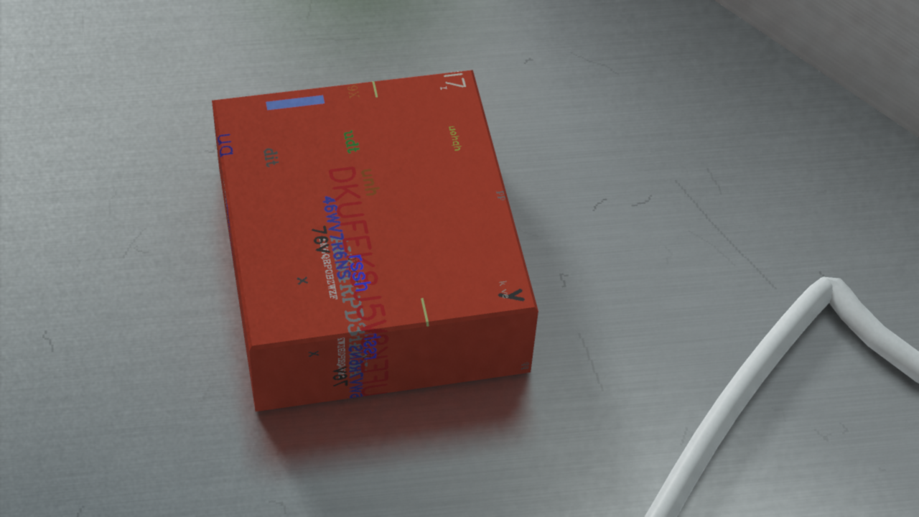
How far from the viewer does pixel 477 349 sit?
0.45m

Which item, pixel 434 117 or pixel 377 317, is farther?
pixel 434 117

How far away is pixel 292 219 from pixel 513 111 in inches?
3.62

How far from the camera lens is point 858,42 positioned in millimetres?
511

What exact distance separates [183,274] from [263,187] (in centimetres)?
3.7

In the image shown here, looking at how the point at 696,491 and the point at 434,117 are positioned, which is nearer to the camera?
the point at 696,491

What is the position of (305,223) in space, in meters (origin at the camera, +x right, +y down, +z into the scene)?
(-0.039, -0.009, 0.451)

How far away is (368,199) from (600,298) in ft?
0.23

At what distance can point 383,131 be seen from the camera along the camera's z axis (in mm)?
470

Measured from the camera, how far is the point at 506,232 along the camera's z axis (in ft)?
1.48

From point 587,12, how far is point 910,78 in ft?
0.32

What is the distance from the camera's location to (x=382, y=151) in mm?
466

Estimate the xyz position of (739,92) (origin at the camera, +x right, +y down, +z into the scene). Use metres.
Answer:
(0.082, -0.049, 0.523)

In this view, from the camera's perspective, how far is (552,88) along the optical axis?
0.52m

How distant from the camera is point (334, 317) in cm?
43.3

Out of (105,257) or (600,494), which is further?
(105,257)

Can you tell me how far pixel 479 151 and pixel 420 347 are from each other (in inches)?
2.32

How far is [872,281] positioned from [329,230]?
0.15 m

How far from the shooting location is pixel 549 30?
0.54m

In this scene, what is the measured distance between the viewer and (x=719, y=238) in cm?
49.0

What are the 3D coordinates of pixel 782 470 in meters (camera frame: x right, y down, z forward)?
(0.081, 0.053, 0.445)
